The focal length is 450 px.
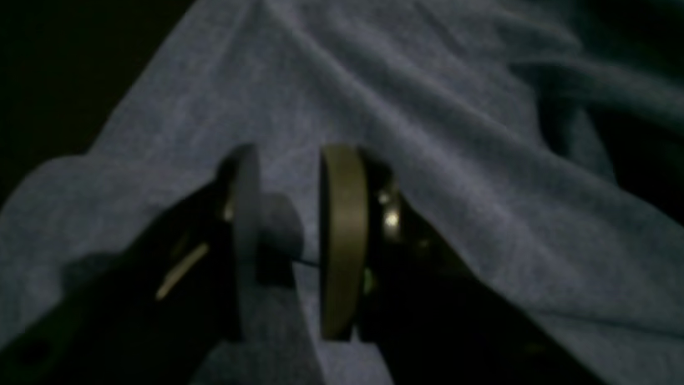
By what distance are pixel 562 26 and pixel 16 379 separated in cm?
27.2

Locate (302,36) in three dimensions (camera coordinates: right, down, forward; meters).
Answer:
(-0.020, -0.076, 0.225)

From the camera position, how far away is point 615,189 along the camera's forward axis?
0.20 metres

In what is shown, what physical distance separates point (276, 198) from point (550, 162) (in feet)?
0.38

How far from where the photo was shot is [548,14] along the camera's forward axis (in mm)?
254

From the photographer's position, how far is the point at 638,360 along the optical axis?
155 mm

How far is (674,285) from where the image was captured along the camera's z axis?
7.29 inches

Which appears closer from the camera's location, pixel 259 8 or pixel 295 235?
pixel 295 235

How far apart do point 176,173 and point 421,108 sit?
113 mm

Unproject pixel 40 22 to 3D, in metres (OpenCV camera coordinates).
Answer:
(-0.150, -0.085, 0.215)

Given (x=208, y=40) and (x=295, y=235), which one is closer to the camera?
(x=295, y=235)

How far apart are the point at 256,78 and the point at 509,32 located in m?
0.13

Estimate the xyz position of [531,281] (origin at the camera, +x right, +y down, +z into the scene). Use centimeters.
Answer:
(7.1, 3.4, 17.6)

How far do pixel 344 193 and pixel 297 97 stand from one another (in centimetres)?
13.0

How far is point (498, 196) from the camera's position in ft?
0.64

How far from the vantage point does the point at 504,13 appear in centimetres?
24.7

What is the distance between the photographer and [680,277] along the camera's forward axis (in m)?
0.19

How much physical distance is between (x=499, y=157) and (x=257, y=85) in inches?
4.43

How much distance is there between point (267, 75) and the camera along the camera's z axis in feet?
0.71

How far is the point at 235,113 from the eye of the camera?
0.20 metres
